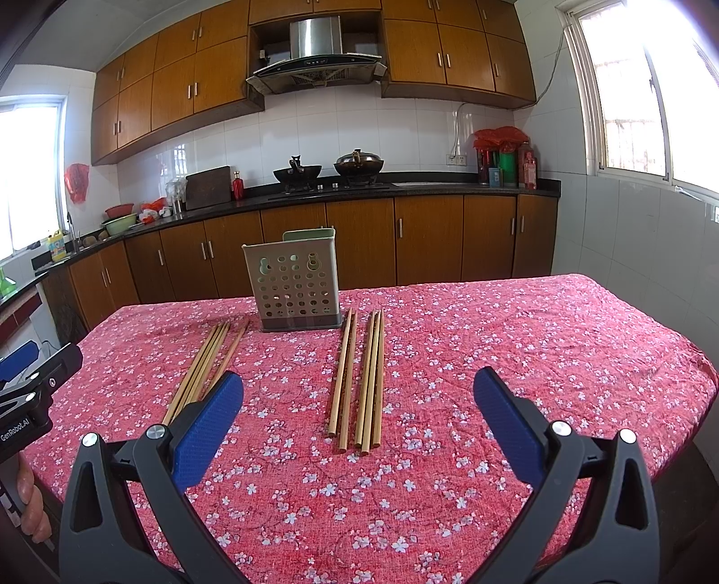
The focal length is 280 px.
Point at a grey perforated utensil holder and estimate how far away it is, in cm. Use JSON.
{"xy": [293, 272], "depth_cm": 38.5}
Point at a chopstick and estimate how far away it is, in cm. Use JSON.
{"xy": [353, 333], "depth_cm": 39.9}
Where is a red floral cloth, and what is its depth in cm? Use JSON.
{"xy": [420, 510], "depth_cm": 16.0}
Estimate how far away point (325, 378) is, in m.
0.315
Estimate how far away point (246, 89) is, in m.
1.325
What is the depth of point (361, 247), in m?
1.562
